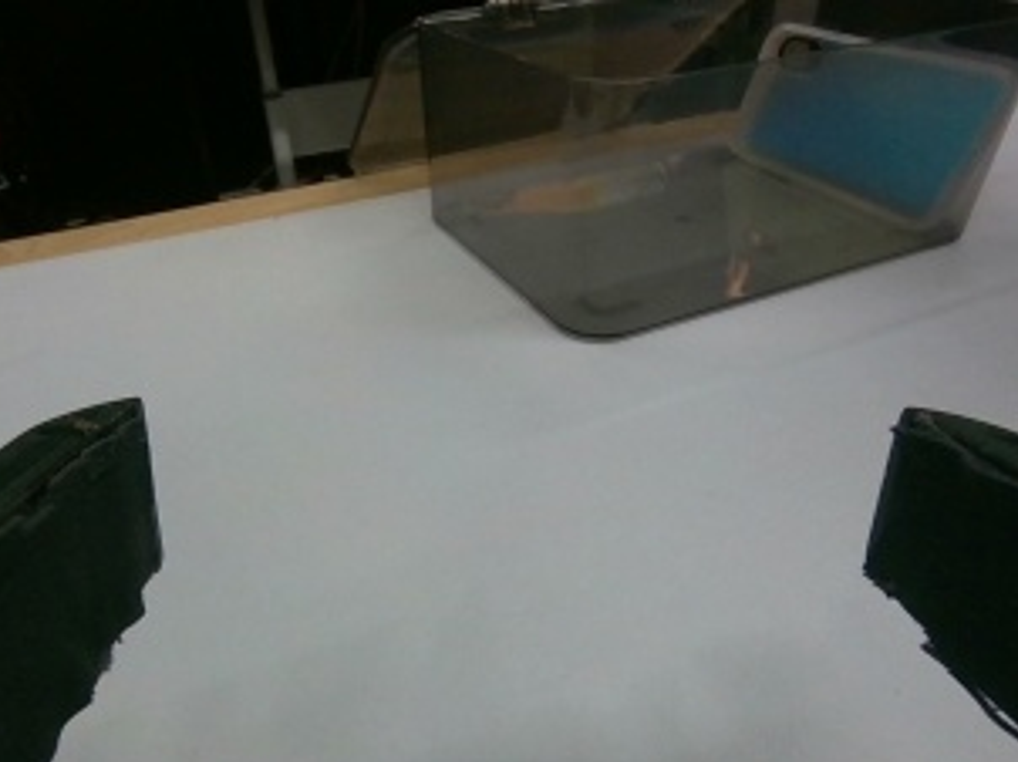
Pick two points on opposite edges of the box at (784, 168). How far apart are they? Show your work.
Real size ≈ 25.2 cm
Opposite edges: (433, 168), (985, 168)
Apparent size = 985 - 433 = 552 px
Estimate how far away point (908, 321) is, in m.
0.29
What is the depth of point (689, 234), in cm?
27.9
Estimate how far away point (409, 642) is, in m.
0.18
